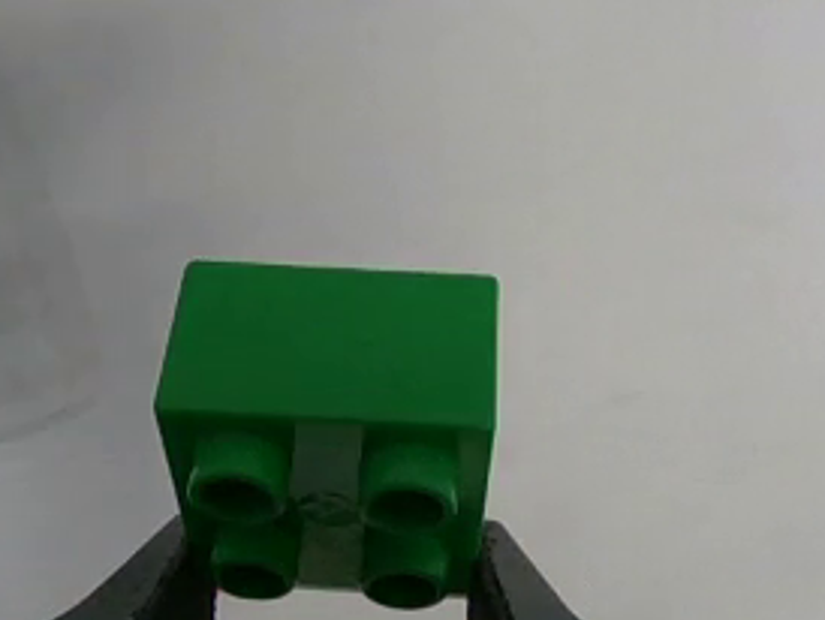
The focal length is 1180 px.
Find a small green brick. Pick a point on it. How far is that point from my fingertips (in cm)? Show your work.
Where the fingertips would meet: at (340, 542), depth ≈ 14.9 cm
Small green brick: at (326, 395), depth ≈ 10.8 cm
Forward = object depth − fingertip depth = 10.8 − 14.9 = -4.1 cm
Right of the fingertips ≈ 0.0 cm
Down from the fingertips ≈ -1.8 cm
Total distance = √(forward² + right² + down²) = √((-4.1)² + 0.0² + (-1.8)²) = 4.5 cm
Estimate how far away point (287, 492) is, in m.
0.112
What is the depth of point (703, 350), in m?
0.385
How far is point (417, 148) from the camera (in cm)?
32.2
